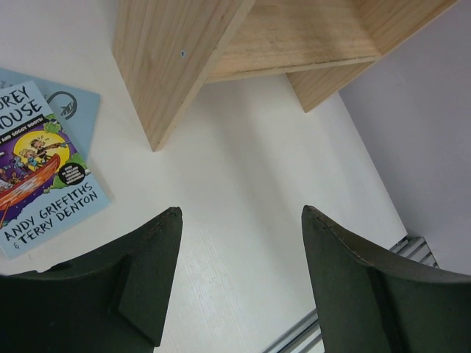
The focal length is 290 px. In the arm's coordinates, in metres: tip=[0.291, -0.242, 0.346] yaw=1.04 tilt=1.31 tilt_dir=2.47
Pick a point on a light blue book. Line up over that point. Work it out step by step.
Light blue book: at (49, 190)
Where the gripper would land: (137, 269)
Gap right in the image ~ -0.128 m
Gap up in the image ~ 0.088 m
Image right, in the arm's axes = (cos(yaw), sin(yaw)) = (cos(1.04), sin(1.04)) = (0.506, 0.862)
Image up, in the arm's axes = (-sin(yaw), cos(yaw)) = (-0.862, 0.506)
Move = gap right * image right + gap up * image up = -0.128 * (0.506, 0.862) + 0.088 * (-0.862, 0.506) = (-0.141, -0.066) m
Goal = tip + move = (0.291, -0.242) + (-0.141, -0.066) = (0.150, -0.308) m
Length of the move = sqrt((-0.141)**2 + (-0.066)**2) = 0.156 m
Lined up already (within 0.02 m)? 0.156 >= 0.02, so no
